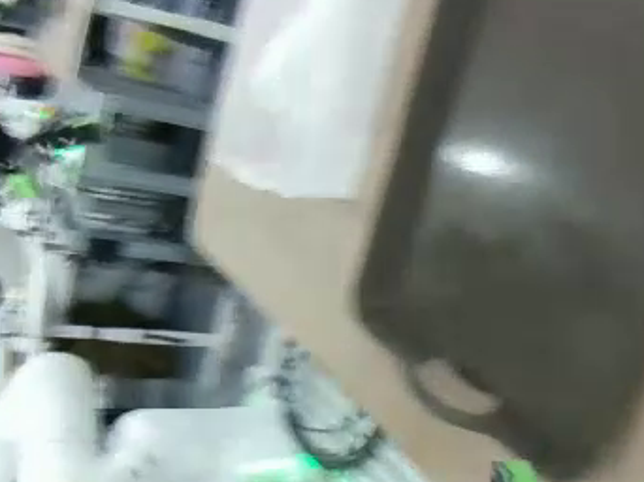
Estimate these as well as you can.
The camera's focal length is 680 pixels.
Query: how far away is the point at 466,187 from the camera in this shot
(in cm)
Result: The point at 466,187 sits about 55.1 centimeters away.
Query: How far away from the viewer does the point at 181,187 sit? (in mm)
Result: 2560 millimeters or so.
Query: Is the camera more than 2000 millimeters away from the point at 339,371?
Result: No.
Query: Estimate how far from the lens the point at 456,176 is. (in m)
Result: It's 0.564 meters away.
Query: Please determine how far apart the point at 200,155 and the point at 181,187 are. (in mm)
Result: Roughly 246 millimeters in a straight line.
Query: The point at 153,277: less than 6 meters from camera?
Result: Yes.
